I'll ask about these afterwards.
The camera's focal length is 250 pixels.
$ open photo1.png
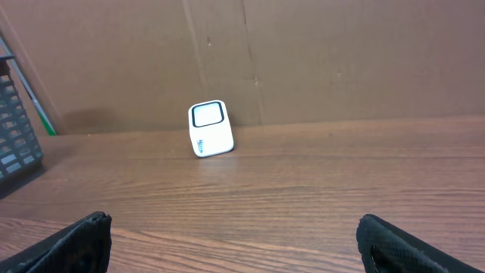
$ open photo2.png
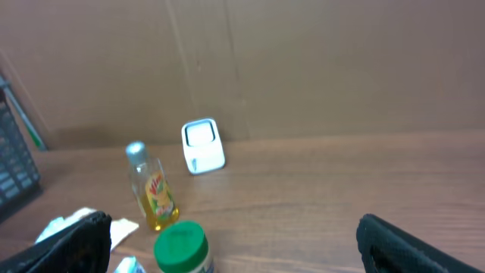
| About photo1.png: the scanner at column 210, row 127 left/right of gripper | left |
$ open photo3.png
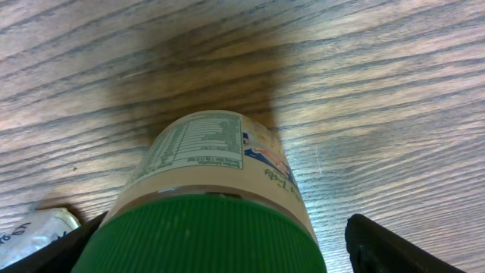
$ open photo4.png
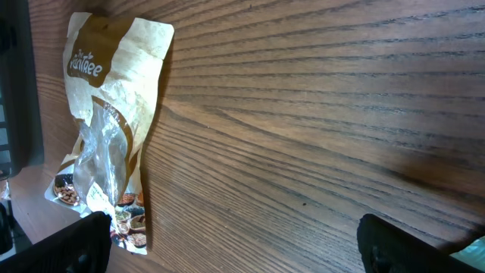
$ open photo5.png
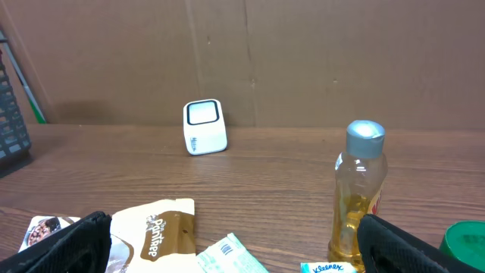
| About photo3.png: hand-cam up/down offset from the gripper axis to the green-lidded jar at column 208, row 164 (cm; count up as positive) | 3.5 |
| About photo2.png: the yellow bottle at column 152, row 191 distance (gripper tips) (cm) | 35.7 |
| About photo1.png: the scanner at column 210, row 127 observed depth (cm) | 53.5 |
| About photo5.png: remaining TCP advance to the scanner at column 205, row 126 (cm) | 42.0 |
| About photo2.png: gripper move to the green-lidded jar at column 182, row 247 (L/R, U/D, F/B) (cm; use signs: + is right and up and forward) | (-7.2, -18.0, 14.4) |
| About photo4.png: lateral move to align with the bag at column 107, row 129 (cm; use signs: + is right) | -11.1 |
